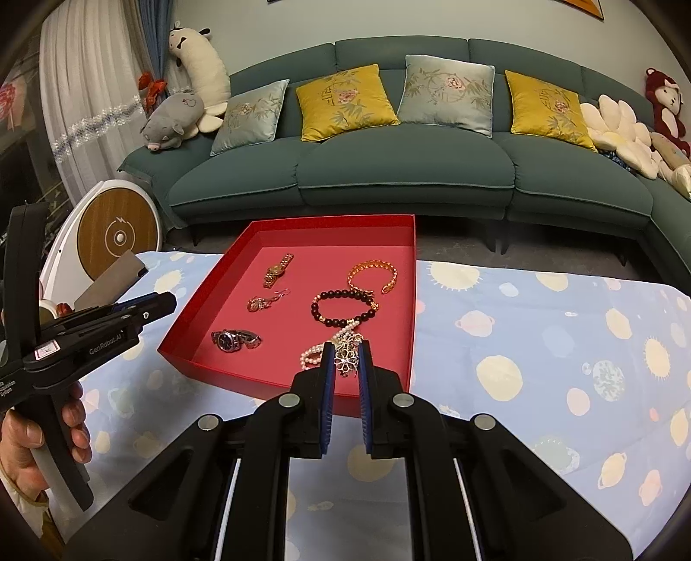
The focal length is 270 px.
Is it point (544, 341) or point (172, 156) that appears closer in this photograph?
point (544, 341)

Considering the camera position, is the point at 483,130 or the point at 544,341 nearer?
the point at 544,341

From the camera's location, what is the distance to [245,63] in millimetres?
1173

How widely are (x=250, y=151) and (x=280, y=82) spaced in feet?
1.529

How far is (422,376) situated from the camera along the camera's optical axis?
21.1cm

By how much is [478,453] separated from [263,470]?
2.23 inches

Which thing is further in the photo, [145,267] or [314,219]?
[145,267]

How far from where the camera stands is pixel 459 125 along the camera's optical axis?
2.819ft

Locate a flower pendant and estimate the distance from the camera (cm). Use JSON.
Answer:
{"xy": [347, 359], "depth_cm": 23.0}

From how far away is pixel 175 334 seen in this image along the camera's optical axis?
9.17 inches

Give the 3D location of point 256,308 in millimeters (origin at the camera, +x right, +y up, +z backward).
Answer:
(-105, -34, -299)

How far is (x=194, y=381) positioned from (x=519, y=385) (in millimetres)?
315

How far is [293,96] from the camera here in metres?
1.079

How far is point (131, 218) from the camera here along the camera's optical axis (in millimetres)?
859

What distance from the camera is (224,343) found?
256mm

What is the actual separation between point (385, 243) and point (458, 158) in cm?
52.6

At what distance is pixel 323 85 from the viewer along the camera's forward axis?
0.968 meters

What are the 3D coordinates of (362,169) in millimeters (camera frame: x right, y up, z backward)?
(49, 329, -745)
